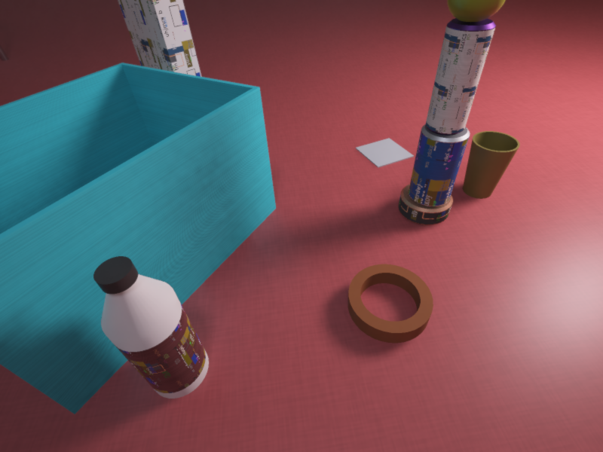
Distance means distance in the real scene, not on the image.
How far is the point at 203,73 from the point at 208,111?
30.84 inches

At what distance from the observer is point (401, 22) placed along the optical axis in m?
1.60

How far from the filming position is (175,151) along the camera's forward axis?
0.37 m

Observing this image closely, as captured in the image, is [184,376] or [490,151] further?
[490,151]

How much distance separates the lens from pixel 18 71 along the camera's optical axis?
133.9 cm

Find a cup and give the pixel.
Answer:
[488,162]

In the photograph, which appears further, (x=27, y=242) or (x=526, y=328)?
(x=526, y=328)

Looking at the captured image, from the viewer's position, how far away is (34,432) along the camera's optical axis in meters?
0.35

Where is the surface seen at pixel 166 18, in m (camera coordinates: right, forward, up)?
(-0.242, 0.595, 0.373)

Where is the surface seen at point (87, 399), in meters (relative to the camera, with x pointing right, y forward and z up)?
(-0.242, 0.375, -0.197)

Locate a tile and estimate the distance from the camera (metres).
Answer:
(384, 152), 0.730 metres

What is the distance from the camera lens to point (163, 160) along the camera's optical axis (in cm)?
36.2

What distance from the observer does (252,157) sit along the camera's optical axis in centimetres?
50.1

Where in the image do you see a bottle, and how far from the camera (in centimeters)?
(151,328), 28.9 centimeters

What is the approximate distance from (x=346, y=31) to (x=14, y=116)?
4.724ft

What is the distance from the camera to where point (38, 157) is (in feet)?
1.68

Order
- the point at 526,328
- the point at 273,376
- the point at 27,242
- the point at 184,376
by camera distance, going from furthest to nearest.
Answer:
the point at 526,328
the point at 273,376
the point at 184,376
the point at 27,242

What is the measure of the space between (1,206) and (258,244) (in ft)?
1.26

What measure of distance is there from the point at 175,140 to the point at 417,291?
35.1 cm

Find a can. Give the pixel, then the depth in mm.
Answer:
(458, 74), 404 mm

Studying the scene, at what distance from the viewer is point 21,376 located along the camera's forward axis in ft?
0.99
